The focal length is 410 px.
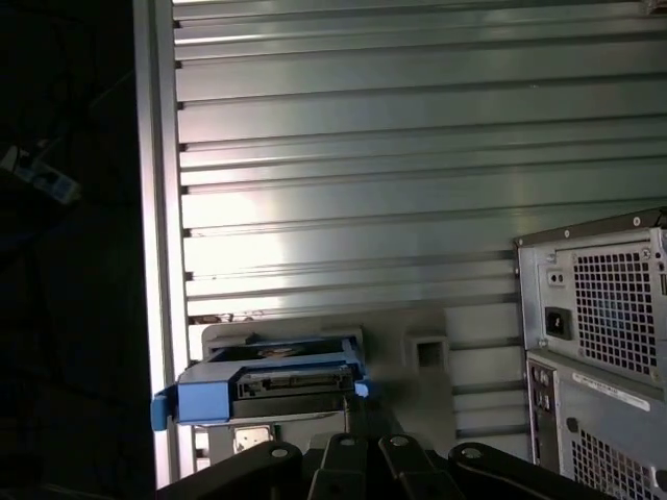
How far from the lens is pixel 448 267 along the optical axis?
37.7 centimetres

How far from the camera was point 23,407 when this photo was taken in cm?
115.7

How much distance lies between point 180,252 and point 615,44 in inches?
17.83

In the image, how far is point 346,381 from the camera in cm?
21.8

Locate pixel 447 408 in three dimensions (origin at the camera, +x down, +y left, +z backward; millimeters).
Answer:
(137, -102, -366)

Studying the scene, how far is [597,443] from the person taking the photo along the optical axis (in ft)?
0.884

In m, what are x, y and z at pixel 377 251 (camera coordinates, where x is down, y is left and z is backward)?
(-0.003, -0.040, -0.377)

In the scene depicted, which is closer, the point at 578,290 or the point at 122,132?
the point at 578,290

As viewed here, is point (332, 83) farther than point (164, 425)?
Yes

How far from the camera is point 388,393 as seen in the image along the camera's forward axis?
36.5 centimetres

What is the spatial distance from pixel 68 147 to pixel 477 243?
4.147 feet

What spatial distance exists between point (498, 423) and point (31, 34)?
157.2 centimetres

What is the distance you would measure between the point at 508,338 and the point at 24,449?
4.539ft

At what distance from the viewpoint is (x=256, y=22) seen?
15.19 inches

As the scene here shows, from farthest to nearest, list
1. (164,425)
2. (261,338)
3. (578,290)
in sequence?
(261,338), (578,290), (164,425)

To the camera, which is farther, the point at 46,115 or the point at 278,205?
the point at 46,115

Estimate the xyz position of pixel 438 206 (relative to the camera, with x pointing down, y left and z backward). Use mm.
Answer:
(-44, -96, -379)

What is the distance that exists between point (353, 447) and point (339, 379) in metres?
0.108

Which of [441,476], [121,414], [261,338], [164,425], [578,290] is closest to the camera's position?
[441,476]

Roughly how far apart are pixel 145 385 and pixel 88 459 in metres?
0.267

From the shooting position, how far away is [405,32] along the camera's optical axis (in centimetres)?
38.6

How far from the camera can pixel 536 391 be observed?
350 millimetres

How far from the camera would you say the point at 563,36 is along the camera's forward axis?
1.271 feet
